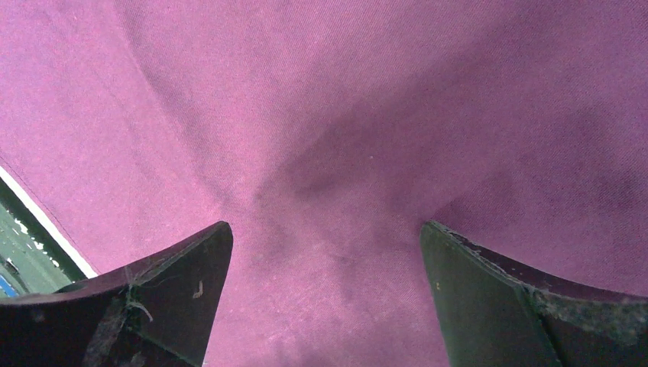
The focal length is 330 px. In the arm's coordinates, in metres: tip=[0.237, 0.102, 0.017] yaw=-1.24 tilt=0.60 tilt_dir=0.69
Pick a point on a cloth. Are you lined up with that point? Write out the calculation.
Cloth: at (325, 122)
Going straight down, the gripper lands at: (332, 216)
Error right in the image: about -0.002 m
Error up in the image: about 0.045 m
Image right, in the arm's axes = (cos(yaw), sin(yaw)) = (cos(-1.24), sin(-1.24)) = (0.325, -0.946)
Image up, in the arm's axes = (-sin(yaw), cos(yaw)) = (0.946, 0.325)
Move = error right * image right + error up * image up = -0.002 * (0.325, -0.946) + 0.045 * (0.946, 0.325) = (0.042, 0.017) m
New position = tip + move = (0.237, 0.102) + (0.042, 0.017) = (0.279, 0.119) m
Distance to move = sqrt(0.042^2 + 0.017^2) = 0.045 m
Lined up (within 0.02 m)? 0.045 >= 0.02, so no
